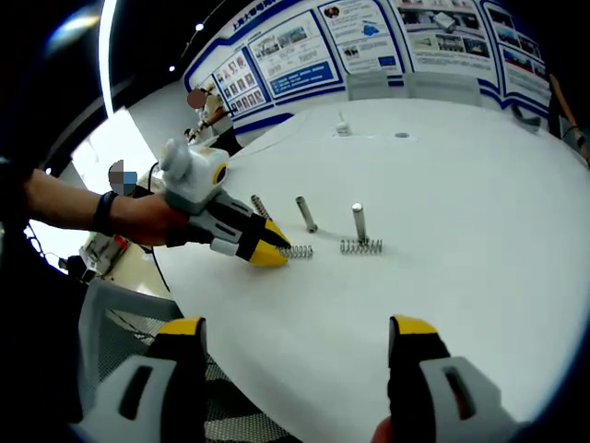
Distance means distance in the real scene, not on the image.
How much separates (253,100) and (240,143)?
1239 mm

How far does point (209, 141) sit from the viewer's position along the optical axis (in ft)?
6.076

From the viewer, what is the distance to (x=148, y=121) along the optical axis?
274.4 cm

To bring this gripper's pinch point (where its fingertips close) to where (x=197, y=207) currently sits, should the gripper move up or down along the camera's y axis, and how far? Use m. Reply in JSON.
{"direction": "up", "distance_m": 0.085}

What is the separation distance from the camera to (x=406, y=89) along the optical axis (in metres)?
0.706

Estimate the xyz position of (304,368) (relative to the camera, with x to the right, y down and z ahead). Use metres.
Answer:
(0.006, 0.136, 0.154)

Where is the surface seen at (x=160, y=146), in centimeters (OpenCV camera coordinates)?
(-297.4, -177.6, 313.8)

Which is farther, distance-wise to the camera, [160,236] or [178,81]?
[178,81]

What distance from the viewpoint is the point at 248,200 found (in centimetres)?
42.9

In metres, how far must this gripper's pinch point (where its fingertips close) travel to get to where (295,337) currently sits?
0.078

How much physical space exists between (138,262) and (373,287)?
3.251 m

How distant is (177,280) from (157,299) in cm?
6.6

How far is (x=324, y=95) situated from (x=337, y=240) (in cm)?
244.4

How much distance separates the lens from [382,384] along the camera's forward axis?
4.63 inches

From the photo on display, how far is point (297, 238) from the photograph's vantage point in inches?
11.27

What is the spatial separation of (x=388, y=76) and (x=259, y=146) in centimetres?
177.2

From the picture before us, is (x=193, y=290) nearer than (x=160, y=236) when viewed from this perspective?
No

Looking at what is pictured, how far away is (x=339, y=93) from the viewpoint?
1.886 m

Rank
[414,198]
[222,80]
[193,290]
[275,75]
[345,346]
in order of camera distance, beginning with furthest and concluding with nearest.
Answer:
[222,80] > [275,75] > [193,290] > [414,198] > [345,346]

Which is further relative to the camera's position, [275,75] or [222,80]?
[222,80]

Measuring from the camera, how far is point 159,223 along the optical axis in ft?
0.612

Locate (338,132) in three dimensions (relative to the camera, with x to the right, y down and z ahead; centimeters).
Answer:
(11.5, -27.6, 50.2)

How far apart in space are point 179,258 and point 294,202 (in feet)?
0.933

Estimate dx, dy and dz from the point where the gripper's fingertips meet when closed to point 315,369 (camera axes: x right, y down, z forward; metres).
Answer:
(0.012, 0.073, 0.024)

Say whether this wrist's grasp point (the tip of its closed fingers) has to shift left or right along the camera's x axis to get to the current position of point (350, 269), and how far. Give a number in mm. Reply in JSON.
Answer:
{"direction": "right", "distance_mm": 57}

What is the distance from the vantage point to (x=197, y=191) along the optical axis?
7.05 inches

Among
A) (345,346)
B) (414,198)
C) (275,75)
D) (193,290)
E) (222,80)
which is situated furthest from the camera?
(222,80)
